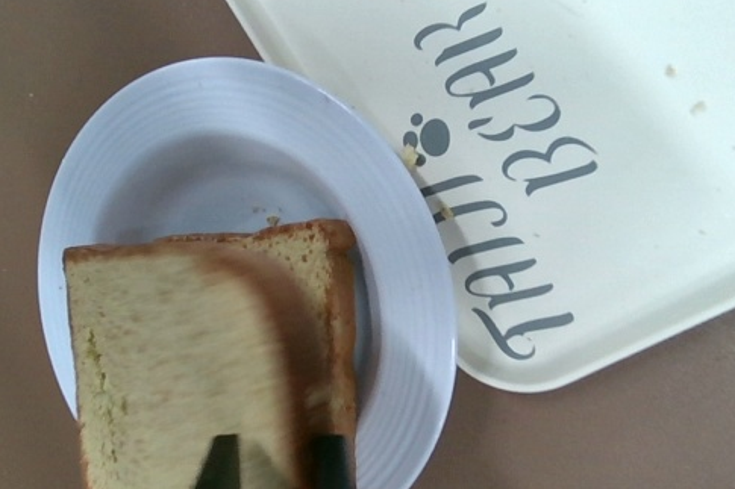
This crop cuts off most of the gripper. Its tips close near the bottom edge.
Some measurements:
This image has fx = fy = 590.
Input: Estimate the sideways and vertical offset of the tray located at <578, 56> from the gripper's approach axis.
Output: To center the tray located at <578, 56> on the tool axis, the gripper moves 0.106 m to the right and 0.124 m up.
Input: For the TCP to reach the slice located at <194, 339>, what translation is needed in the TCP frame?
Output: About 0.028 m to the left, 0.029 m up and 0.027 m forward.
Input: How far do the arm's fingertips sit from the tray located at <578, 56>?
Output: It's 0.174 m.
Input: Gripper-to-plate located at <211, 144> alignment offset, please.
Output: Roughly 0.036 m to the left and 0.096 m up.
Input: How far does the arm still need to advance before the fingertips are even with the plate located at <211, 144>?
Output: That'd be 0.112 m.
